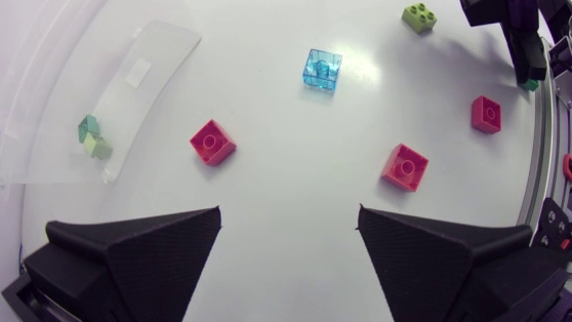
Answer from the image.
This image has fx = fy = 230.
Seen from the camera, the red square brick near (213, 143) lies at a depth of nine inches.
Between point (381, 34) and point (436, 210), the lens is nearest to point (436, 210).
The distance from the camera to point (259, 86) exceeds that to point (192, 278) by six inches.
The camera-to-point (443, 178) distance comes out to eight inches.
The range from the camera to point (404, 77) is eight inches.
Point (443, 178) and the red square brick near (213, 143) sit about nine inches from each other.
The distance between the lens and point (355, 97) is nine inches.
